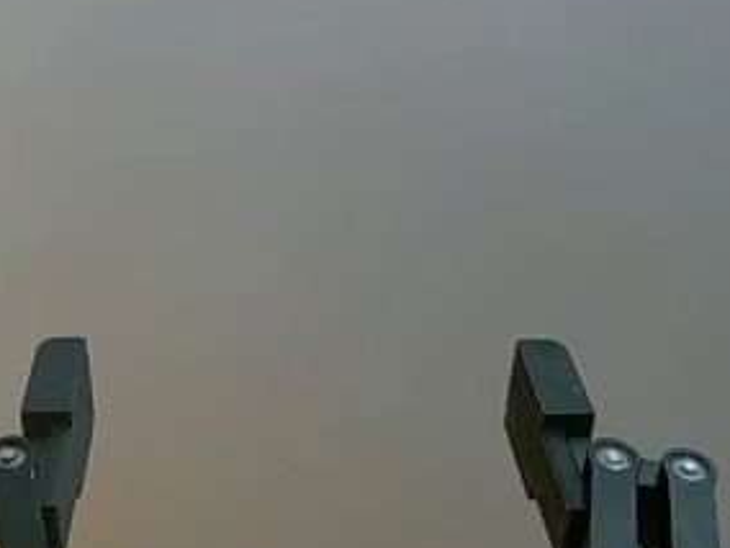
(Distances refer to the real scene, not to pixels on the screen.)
What's the distance between the spot at pixel (327,219) and the spot at pixel (667,430)? Round it. -> About 0.13 metres.
Need the camera-distance difference: the spot at pixel (327,219) minus the spot at pixel (651,518). Round it. -> About 0.21 metres.
Q: distance between the spot at pixel (363,93) and the spot at pixel (366,196)? Round it. -> About 0.04 metres.
Let me know whether the spot at pixel (366,196) is farther from the camera than 0.7 metres. Answer yes or no. -> No.
What's the depth of the spot at pixel (363,93) in this frame? Round it. -> About 0.35 metres.
depth from camera for the spot at pixel (667,430)
Round it. -> About 0.36 metres.
Please determine how far apart the spot at pixel (127,330) and the spot at pixel (237,222) are. Round it. -> About 0.07 metres.
Tell me how far into the scene the spot at pixel (127,330) sits, measured from the camera. Round it. -> About 0.40 metres.
